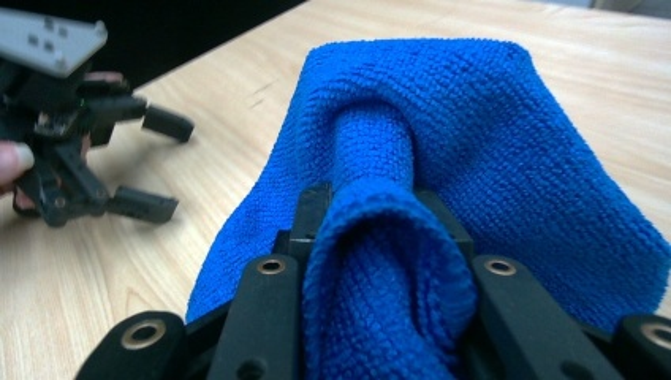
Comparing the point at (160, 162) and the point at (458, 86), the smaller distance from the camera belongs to the point at (458, 86).
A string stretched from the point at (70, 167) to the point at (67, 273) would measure 80 millimeters.
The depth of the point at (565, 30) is 323 millimeters.
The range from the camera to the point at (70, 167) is 220 millimeters.
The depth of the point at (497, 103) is 87 millimeters.
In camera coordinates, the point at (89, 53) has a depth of 226 millimeters.
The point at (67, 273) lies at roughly 243 millimeters from the camera.
